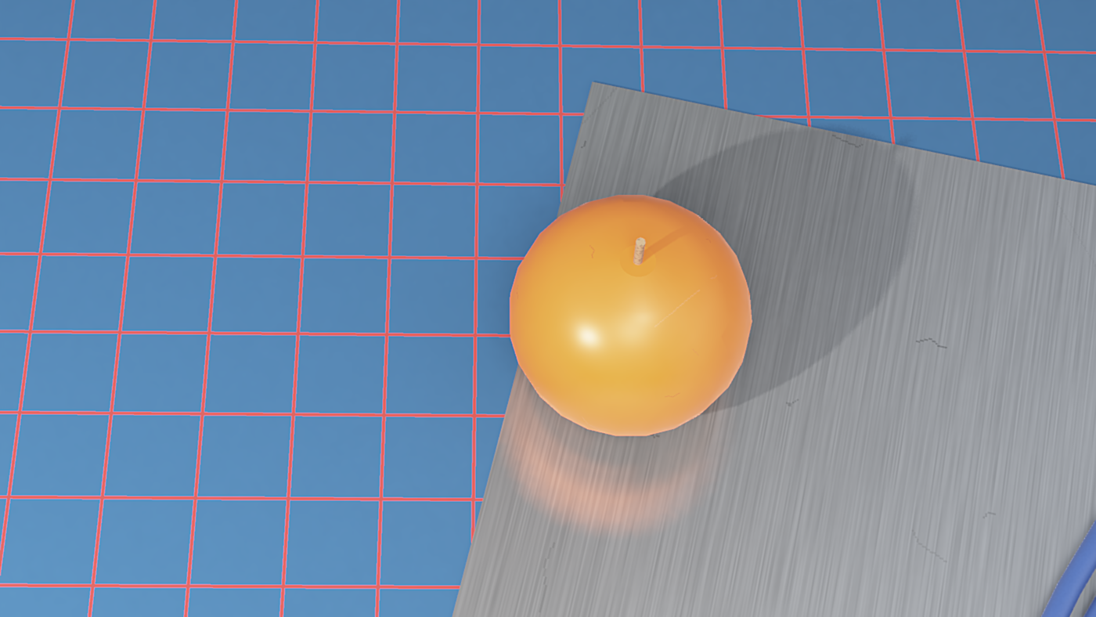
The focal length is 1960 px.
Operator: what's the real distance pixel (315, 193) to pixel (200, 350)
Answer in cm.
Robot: In the real scene, pixel (315, 193) and pixel (200, 350) are separated by 6.2 cm, point to point.
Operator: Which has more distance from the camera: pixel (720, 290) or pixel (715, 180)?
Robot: Measured from the camera, the farther of pixel (715, 180) and pixel (720, 290) is pixel (715, 180).
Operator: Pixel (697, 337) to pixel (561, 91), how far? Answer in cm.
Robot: The real-world distance between pixel (697, 337) and pixel (561, 91) is approximately 13.1 cm.
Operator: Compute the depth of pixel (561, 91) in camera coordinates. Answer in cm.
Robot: From where the picture was taken, pixel (561, 91) is about 61.9 cm away.
